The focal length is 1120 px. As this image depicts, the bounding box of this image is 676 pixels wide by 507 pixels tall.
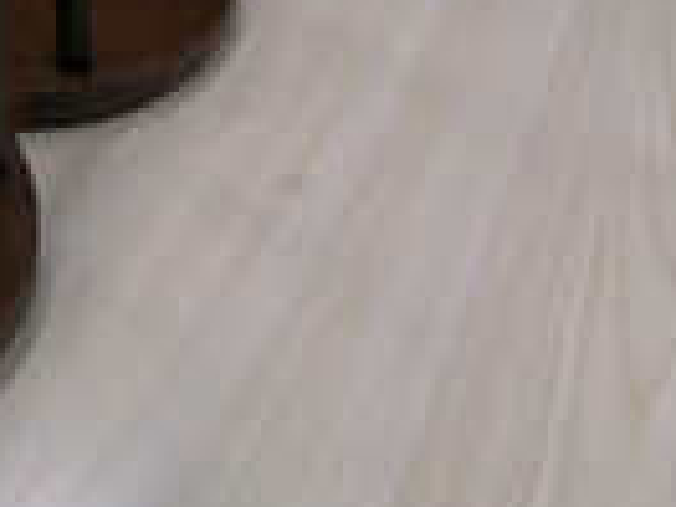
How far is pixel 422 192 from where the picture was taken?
0.245 meters

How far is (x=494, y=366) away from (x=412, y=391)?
19 millimetres

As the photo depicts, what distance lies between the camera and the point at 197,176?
234mm

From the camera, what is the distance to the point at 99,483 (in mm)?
179

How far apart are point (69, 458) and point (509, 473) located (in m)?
0.077

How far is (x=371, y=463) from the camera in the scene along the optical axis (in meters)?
0.194

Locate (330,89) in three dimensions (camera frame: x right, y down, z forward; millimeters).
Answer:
(-3, -38, 264)

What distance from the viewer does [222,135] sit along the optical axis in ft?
0.805

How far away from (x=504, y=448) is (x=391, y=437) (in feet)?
0.068

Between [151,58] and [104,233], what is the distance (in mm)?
45

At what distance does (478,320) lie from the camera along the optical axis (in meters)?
0.223

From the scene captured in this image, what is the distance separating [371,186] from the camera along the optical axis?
244 millimetres

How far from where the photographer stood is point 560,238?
244 mm

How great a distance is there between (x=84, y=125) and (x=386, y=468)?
101 millimetres

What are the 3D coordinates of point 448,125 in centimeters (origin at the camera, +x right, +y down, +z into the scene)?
(2.4, -2.9, 26.3)

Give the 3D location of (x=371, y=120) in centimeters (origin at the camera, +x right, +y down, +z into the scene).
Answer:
(0.7, -3.0, 25.9)

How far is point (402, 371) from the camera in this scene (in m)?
0.210
